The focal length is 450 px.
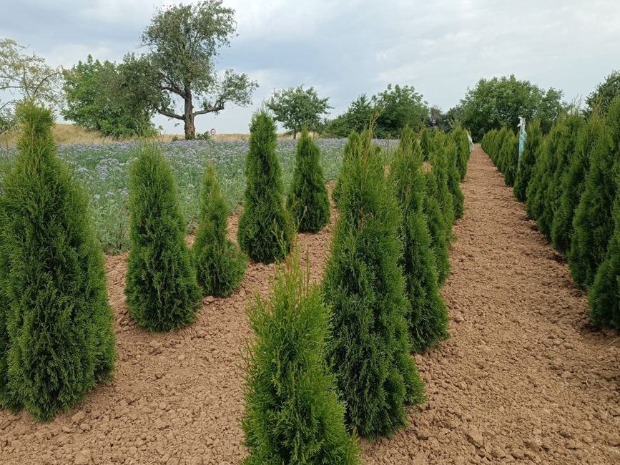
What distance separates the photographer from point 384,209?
9.95 ft

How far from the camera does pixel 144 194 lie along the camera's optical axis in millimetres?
4358

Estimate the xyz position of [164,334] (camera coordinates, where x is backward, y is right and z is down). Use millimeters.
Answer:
(-4618, -1518, 1060)

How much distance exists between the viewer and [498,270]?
7.03 meters

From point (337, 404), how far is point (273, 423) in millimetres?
366

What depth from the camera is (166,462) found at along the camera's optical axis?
9.94 feet

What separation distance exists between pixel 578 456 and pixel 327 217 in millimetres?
5290

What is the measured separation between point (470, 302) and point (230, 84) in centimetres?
3336

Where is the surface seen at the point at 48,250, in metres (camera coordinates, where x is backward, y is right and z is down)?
(-3.23, -1.92, 0.13)

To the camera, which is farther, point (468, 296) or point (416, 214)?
point (468, 296)

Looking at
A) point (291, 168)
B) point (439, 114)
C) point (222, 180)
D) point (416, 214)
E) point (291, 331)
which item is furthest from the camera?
point (439, 114)

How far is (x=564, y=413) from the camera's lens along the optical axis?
3.69 m

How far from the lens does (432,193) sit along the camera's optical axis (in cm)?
700

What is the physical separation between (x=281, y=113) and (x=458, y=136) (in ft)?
87.5

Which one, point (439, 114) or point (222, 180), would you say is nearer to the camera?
point (222, 180)

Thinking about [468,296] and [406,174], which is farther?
[468,296]

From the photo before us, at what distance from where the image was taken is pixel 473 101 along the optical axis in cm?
6450

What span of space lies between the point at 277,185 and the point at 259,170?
0.34m

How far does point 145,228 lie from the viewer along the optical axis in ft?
14.3

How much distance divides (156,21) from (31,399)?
116ft

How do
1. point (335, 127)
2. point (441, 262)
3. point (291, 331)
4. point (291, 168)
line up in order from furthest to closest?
point (335, 127) → point (291, 168) → point (441, 262) → point (291, 331)

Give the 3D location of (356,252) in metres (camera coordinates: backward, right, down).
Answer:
(-3.00, 0.31, 0.13)

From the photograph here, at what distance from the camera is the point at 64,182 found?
10.9 ft
